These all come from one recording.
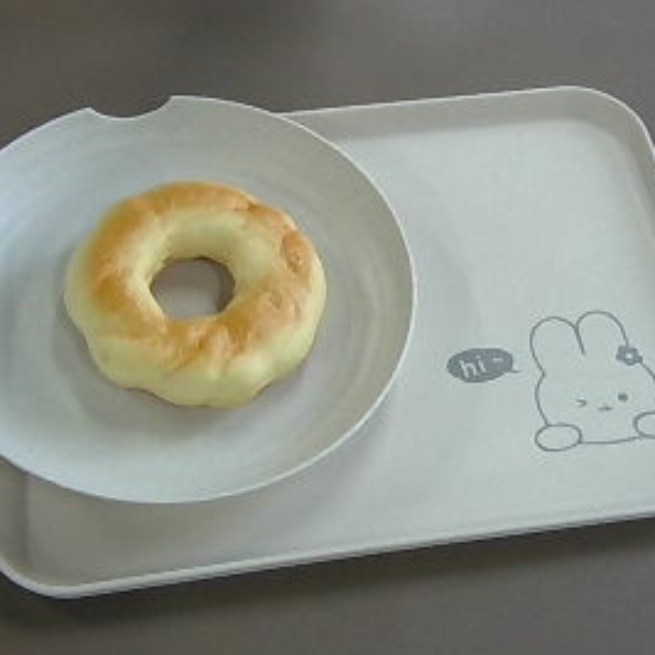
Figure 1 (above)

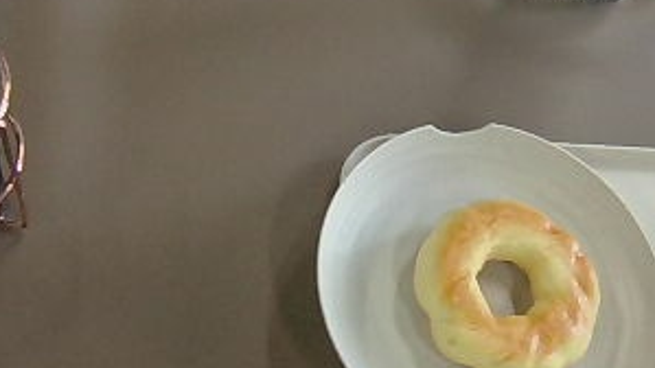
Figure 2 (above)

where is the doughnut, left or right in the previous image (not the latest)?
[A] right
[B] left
[B] left

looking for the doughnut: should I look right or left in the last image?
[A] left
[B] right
[B] right

